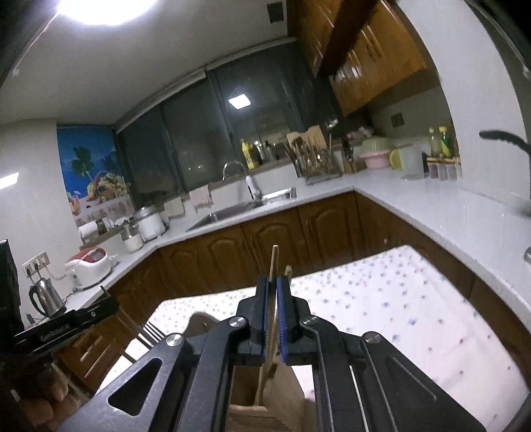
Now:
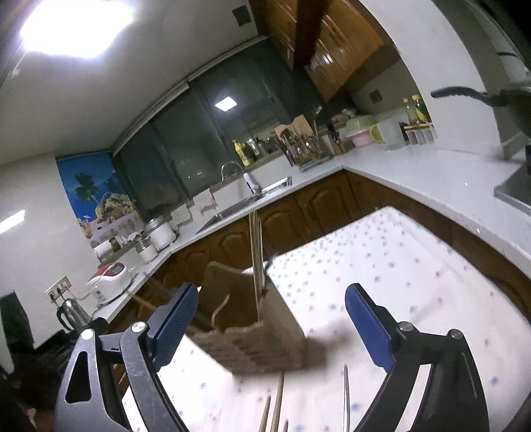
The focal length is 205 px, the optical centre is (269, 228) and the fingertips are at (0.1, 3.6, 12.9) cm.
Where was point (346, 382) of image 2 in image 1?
out of view
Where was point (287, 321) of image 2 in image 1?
[291, 392]
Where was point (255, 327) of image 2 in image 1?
[254, 409]
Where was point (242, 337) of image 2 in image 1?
[237, 413]
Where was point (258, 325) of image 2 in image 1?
[260, 409]
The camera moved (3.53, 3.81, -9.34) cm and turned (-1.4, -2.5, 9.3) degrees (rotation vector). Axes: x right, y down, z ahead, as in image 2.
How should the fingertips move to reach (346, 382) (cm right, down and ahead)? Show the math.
In image 1: out of view, so can't triangulate
Depth ≈ 19.5 cm
Right of the camera ≈ 9.9 cm
Down from the camera ≈ 19.9 cm
Offset = (right, down, depth) − fingertips = (9.9, 19.9, 19.5) − (0.1, 3.6, 12.9) = (9.8, 16.3, 6.6) cm
Between the fingers? no
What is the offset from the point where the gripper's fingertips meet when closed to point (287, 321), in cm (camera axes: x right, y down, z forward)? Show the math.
In image 1: (291, 392)
Lens distortion: too large to triangulate
Depth ≈ 26.4 cm
Right of the camera ≈ 2.5 cm
Down from the camera ≈ 13.0 cm
Offset = (right, down, depth) − fingertips = (2.5, 13.0, 26.4) − (0.1, 3.6, 12.9) = (2.4, 9.4, 13.5) cm
Between the fingers? no
